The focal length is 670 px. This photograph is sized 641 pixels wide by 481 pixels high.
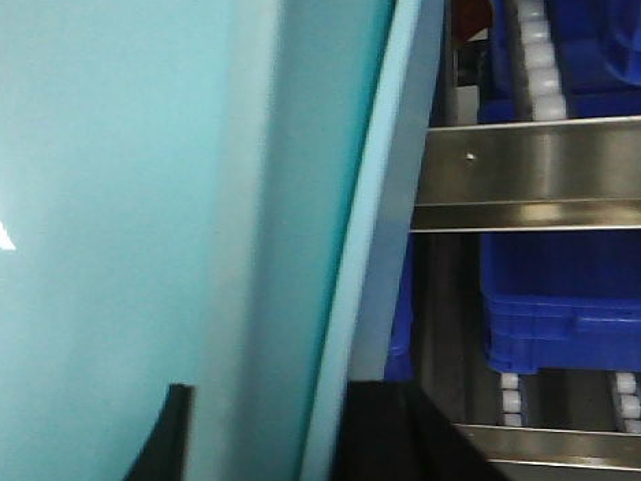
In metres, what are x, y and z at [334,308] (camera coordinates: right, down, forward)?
(0.002, 0.011, 0.106)

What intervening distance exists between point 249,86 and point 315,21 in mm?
16

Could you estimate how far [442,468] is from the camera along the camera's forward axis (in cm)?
8.7

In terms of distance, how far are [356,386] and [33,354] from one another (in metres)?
0.115

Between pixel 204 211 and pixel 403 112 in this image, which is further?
pixel 204 211

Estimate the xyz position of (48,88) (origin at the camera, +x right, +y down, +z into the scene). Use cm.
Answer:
(-7.4, -4.2, 18.3)

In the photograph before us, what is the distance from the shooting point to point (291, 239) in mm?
91

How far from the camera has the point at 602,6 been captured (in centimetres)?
54.4

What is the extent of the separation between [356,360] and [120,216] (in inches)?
3.75

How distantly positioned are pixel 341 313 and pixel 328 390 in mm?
12

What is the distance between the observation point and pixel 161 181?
17.7cm

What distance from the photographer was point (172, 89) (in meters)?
0.176

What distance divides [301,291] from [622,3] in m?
0.480

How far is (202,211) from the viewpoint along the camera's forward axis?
0.175m

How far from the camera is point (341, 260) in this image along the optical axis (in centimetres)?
11.0

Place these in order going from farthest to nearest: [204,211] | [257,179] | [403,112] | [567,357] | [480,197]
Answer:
[567,357] > [480,197] > [204,211] > [403,112] > [257,179]

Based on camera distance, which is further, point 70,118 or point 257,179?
point 70,118

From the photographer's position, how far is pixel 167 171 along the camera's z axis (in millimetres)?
177

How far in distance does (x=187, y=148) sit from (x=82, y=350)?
6.2 centimetres

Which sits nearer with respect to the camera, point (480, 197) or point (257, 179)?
point (257, 179)

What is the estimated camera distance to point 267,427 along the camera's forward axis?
9.0 cm

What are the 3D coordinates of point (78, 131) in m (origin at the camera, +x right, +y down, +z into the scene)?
(-0.066, -0.030, 0.183)

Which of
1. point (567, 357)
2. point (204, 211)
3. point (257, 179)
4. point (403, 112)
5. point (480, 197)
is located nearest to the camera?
point (257, 179)
